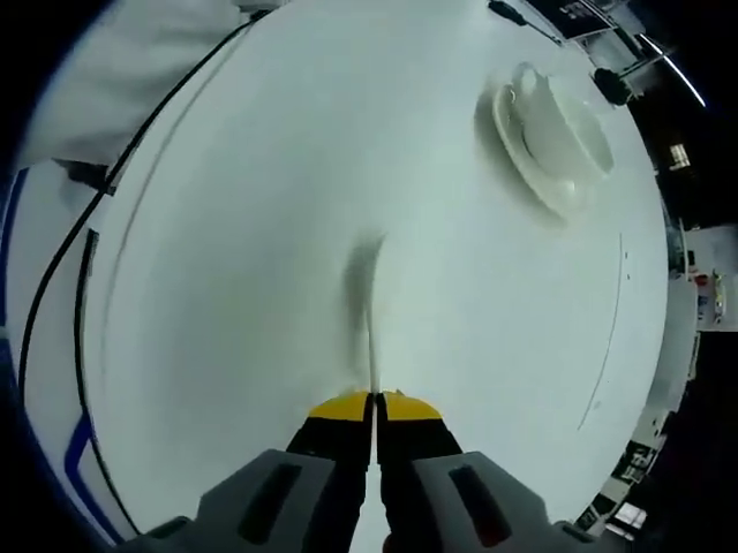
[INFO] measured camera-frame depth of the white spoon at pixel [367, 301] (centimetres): 15
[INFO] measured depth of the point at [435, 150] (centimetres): 16
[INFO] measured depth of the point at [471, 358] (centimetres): 16
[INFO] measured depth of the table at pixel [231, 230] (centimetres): 13
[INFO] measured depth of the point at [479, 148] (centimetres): 17
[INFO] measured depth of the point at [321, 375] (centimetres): 14
